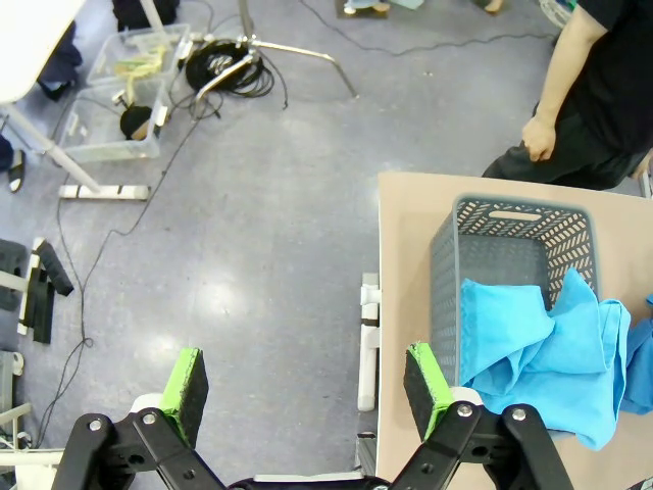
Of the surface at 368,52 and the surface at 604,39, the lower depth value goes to the surface at 604,39.
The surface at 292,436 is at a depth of 4.0 ft.
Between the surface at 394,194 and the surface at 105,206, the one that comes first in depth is the surface at 394,194.
